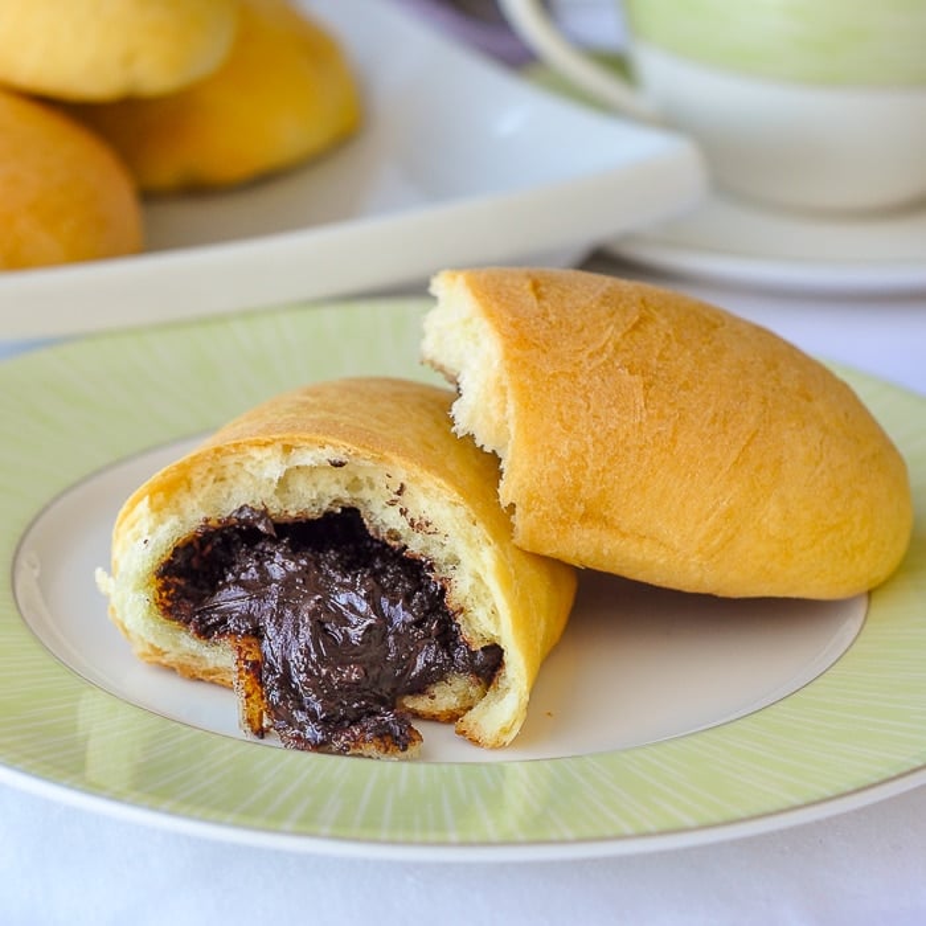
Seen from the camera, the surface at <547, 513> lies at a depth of 29.6 cm.
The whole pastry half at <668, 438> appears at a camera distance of 30.0 cm.
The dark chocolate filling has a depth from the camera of 29.9 cm.
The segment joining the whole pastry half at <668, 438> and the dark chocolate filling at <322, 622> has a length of 5.3 cm.
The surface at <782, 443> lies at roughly 30.7 cm from the camera.
